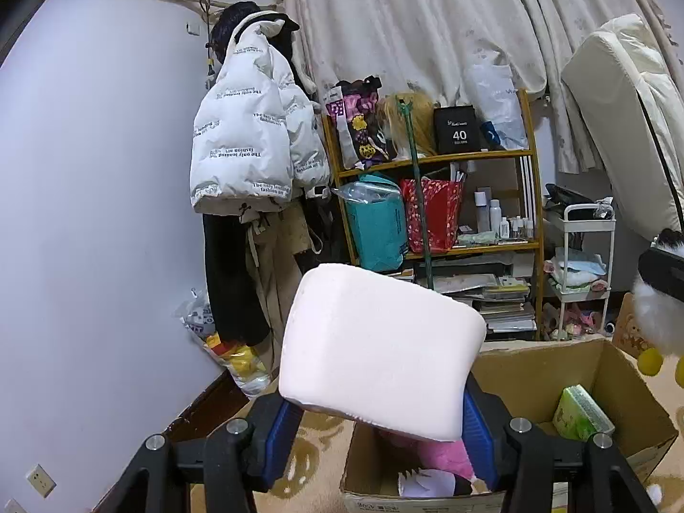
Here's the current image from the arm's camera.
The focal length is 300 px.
[request] If a background remover erased everything farther away than the nearer of the green tissue pack and the pale pink foam block near (378, 350), would the green tissue pack survive?
A) no
B) yes
[reply] A)
[request] Dragging a cursor across the photo from the right edge to the left edge, which would it pass first, the green tissue pack or the pale pink foam block near (378, 350)?
A) the pale pink foam block
B) the green tissue pack
[reply] B)
[request] Measuring horizontal pixel position from the image's left edge, is the white cart nearer to that edge than the pale pink foam block near (378, 350)?
A) no
B) yes
[reply] A)
[request] If the right half of the photo were blacked out, could you still see the green tissue pack?
A) yes
B) no
[reply] B)
[request] Picture a shutter sliding up over the image from the bottom. Which gets covered first: the white cart or the green tissue pack?
A) the green tissue pack
B) the white cart
[reply] A)
[request] Does the white cart come before or after the image centre in a left-to-right scan?
A) after
B) before
[reply] A)
